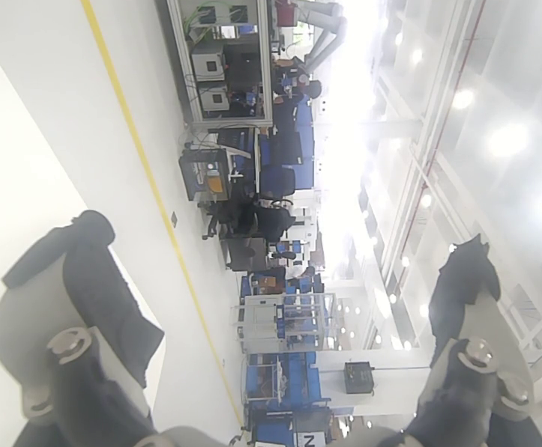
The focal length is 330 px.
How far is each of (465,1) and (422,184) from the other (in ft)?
9.511

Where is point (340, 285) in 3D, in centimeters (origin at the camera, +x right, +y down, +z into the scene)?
(150.5, 134.3, 693.7)

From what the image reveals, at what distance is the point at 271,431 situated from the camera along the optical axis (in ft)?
18.864

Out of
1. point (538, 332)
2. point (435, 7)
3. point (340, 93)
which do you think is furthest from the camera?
point (340, 93)

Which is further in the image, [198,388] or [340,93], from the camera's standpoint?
[340,93]

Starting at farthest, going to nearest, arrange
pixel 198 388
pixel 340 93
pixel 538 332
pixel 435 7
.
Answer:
pixel 340 93 → pixel 435 7 → pixel 538 332 → pixel 198 388

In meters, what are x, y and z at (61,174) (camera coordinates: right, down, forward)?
(-0.311, -0.071, 0.522)

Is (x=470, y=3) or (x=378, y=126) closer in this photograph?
(x=470, y=3)

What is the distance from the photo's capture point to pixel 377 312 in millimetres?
6918

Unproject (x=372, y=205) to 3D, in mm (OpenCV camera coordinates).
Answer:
(2203, -358, 7020)

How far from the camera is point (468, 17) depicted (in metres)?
4.756

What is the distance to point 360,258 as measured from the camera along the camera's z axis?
694.1 centimetres

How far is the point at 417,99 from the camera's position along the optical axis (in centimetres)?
628.9

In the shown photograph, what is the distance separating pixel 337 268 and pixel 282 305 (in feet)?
4.927

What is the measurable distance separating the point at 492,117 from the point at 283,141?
322.1 cm

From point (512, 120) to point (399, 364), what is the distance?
174.26 inches

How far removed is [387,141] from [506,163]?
2500 mm

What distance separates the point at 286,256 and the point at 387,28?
507.8 centimetres

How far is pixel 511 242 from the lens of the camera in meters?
4.633

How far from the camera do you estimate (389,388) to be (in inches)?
229.57

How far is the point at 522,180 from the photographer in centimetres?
435.1

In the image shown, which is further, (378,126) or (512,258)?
(378,126)

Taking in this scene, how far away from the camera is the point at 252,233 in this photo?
4.558 m
